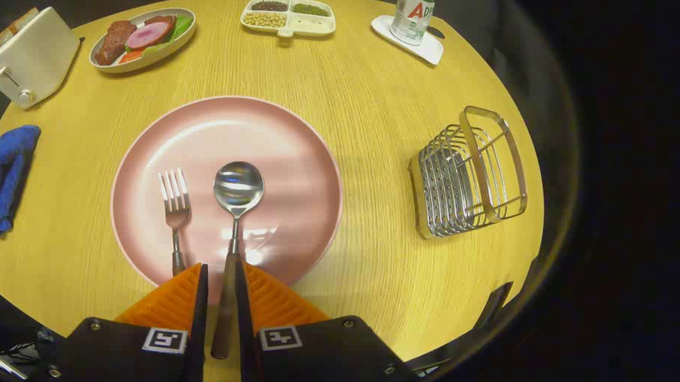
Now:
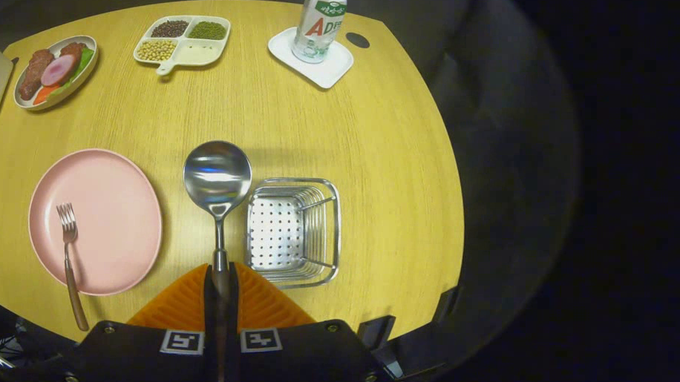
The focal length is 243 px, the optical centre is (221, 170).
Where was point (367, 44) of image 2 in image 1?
[442, 35]
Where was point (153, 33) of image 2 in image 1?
[253, 8]
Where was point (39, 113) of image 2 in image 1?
[124, 77]
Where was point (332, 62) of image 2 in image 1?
[427, 46]
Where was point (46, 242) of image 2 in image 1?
[137, 228]
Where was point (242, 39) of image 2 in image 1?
[344, 20]
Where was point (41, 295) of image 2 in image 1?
[108, 302]
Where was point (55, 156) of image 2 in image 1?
[153, 117]
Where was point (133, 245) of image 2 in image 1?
[285, 219]
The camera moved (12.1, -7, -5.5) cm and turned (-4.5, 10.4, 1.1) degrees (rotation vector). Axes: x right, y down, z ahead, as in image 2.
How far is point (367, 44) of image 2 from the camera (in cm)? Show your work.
In image 1: (442, 35)
Lens distortion: too large to triangulate
Depth by eye ≈ 37.3 cm
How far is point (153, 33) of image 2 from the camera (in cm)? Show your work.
In image 1: (253, 8)
Lens distortion: too large to triangulate
Depth by eye ≈ 38.1 cm
